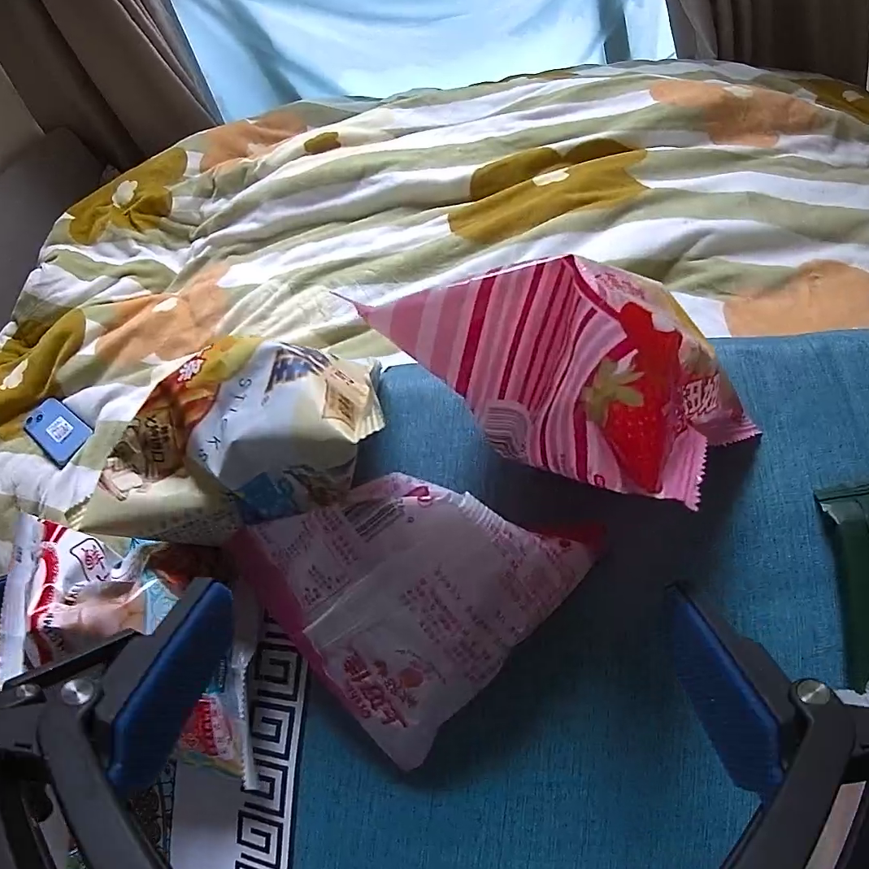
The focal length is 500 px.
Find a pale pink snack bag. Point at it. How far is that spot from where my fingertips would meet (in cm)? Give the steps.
Where the fingertips would meet: pixel (448, 580), depth ≈ 12.9 cm
Pale pink snack bag: pixel (402, 590), depth ≈ 13.3 cm
Ahead = object depth − fingertip depth = 13.3 − 12.9 = 0.4 cm
Right of the fingertips ≈ -1.3 cm
Down from the fingertips ≈ 0.4 cm
Total distance = √(ahead² + right² + down²) = √(0.4² + (-1.3)² + 0.4²) = 1.4 cm
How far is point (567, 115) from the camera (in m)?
0.64
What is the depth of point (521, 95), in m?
0.72
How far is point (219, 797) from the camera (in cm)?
15.0
